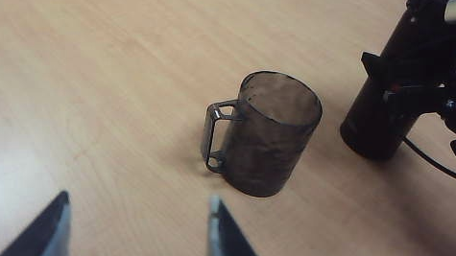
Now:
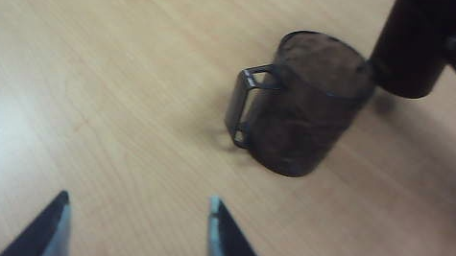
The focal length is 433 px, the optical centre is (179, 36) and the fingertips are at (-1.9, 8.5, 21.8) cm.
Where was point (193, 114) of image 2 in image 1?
[175, 145]
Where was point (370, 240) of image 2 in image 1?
[324, 249]
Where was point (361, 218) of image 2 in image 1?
[318, 231]
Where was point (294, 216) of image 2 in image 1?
[258, 229]
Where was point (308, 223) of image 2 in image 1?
[270, 235]
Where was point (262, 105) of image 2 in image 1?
[231, 135]
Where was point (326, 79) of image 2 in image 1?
[287, 111]
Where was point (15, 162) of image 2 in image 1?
[24, 185]
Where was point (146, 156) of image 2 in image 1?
[133, 180]
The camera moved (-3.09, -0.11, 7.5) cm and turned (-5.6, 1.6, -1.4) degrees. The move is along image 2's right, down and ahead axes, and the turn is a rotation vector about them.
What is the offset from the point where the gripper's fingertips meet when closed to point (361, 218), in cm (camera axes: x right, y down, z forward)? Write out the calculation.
In image 1: (318, 231)
Lens distortion: small
With the camera's turn undone = (318, 231) rotated by (5.6, -1.6, 1.4) degrees = (296, 184)
Parallax in x = 296 − 361 = -65 px
Pixels from centre = 296 − 179 = 117 px
Depth = (focal length × move right − pixels from centre × move ahead) ÷ parallax = (433 × (-3.09) − 117 × 7.5) ÷ (-65) = (-1337.97 − 877.5) ÷ (-65) = -2215.47 ÷ (-65) = 34.1 cm
Right of the camera ≈ 14.3 cm
Down from the camera ≈ 14.2 cm
Offset = (right, down, depth) − fingertips = (14.3, 14.2, 34.1) − (-1.9, 8.5, 21.8) = (16.2, 5.7, 12.3) cm
Between the fingers? no
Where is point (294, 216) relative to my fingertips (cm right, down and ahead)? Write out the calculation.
In image 1: (258, 229)
Lens distortion: small
With the camera's turn undone = (258, 229) rotated by (5.6, -1.6, 1.4) degrees = (239, 181)
Parallax in x = 239 − 294 = -55 px
Pixels from centre = 239 − 179 = 60 px
Depth = (focal length × move right − pixels from centre × move ahead) ÷ parallax = (433 × (-3.09) − 60 × 7.5) ÷ (-55) = (-1337.97 − 450) ÷ (-55) = -1787.97 ÷ (-55) = 32.5 cm
Right of the camera ≈ 8.5 cm
Down from the camera ≈ 13.4 cm
Offset = (right, down, depth) − fingertips = (8.5, 13.4, 32.5) − (-1.9, 8.5, 21.8) = (10.4, 4.9, 10.7) cm
Between the fingers? no
